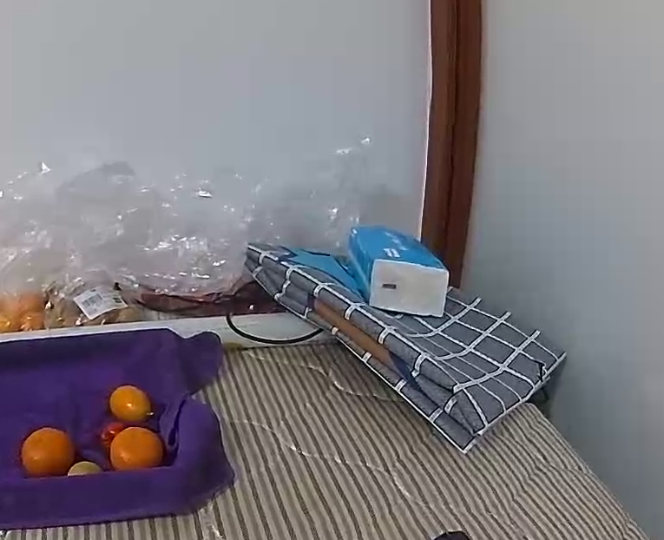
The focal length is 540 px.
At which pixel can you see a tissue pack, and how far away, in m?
(397, 270), 0.567 m

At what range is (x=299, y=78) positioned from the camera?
0.674 m

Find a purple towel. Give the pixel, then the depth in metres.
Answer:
(20,374), 0.451 metres

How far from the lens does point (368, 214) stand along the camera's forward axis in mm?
767

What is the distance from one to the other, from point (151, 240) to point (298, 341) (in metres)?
0.213

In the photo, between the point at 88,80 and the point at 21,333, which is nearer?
the point at 21,333

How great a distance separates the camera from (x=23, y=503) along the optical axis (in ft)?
0.955

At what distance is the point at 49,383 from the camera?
0.446 metres

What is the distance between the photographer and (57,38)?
0.538 metres

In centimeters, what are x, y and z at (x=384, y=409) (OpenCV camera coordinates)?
(5.1, 12.6, 48.3)

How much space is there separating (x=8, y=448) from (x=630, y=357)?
0.597 metres

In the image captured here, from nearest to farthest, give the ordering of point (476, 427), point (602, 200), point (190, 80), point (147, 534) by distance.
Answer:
point (147, 534) → point (476, 427) → point (602, 200) → point (190, 80)

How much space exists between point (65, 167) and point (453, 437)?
0.528m

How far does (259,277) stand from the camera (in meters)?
0.580

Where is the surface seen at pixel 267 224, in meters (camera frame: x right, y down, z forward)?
(-0.077, -0.056, 0.649)

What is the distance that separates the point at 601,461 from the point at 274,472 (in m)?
0.377

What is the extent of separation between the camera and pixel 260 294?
1.955 feet

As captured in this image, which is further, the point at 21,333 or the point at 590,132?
the point at 590,132

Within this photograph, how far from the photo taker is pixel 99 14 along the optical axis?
0.549 metres

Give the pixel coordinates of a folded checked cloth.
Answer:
(445, 348)
